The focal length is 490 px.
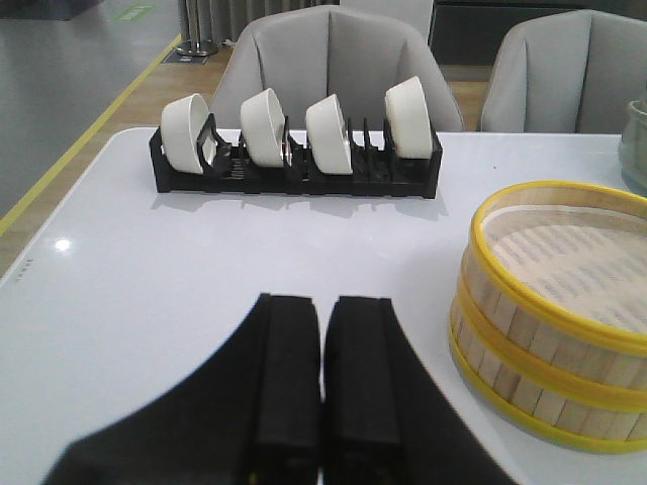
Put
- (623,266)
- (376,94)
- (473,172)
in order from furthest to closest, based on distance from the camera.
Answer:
(376,94)
(473,172)
(623,266)

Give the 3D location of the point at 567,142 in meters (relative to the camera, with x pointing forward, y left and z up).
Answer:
(0.882, -0.430, 0.136)

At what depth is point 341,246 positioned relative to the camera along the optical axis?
62.3 cm

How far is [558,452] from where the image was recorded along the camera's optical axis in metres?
0.404

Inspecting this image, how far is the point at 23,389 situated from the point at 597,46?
1.138 meters

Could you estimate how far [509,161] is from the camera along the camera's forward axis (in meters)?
0.823

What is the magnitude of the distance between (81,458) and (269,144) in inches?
25.12

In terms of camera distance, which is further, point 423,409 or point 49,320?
point 49,320

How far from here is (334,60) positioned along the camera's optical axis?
3.323ft

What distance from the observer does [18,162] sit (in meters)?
2.448

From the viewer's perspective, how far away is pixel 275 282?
22.14 inches

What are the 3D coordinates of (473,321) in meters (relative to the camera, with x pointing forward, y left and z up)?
(0.435, -0.130, -0.089)

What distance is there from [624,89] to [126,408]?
42.74 inches

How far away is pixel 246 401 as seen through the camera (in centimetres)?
7.6

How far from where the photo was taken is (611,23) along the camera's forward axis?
39.96 inches

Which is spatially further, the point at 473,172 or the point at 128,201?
the point at 473,172

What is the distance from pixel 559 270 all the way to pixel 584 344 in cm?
11.0

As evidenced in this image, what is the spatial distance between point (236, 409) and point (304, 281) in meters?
0.494

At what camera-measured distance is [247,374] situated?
0.273 feet

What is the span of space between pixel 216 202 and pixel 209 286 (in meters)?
0.175

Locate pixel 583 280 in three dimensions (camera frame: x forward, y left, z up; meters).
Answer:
(0.438, -0.227, -0.053)

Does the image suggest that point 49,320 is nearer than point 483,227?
No

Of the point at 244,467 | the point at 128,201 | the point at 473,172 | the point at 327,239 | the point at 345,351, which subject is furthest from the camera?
the point at 473,172
